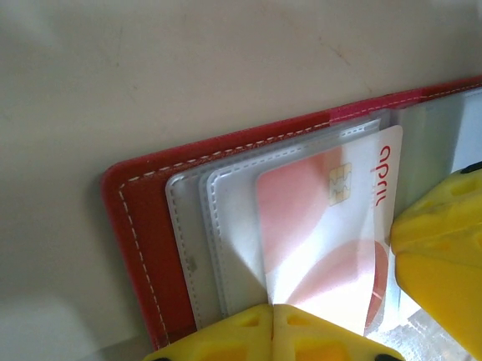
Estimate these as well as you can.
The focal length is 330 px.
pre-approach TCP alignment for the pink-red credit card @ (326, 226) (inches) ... 0.6 to the right, 0.9 up
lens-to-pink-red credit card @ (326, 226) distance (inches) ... 3.7
